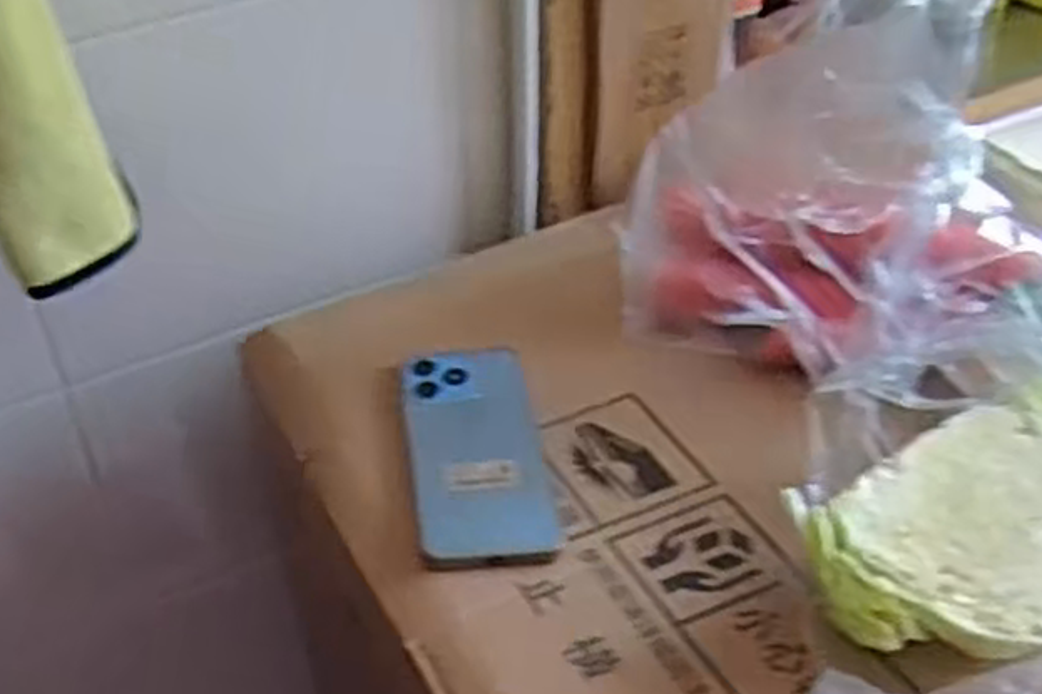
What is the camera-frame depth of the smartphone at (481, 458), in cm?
66.7
